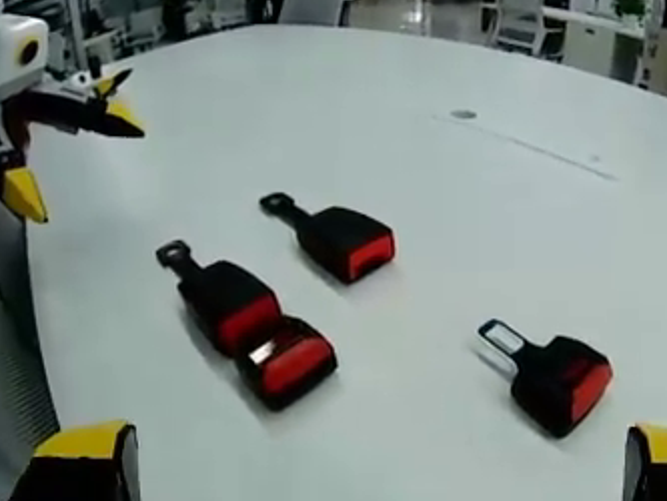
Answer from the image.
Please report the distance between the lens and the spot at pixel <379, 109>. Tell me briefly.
Maybe 69.1 cm.

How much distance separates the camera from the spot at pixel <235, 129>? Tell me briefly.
Approximately 63.7 cm.

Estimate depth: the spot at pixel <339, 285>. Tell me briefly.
33.9 cm or so.

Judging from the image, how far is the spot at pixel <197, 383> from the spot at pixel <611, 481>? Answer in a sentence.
I'd say 26.6 cm.

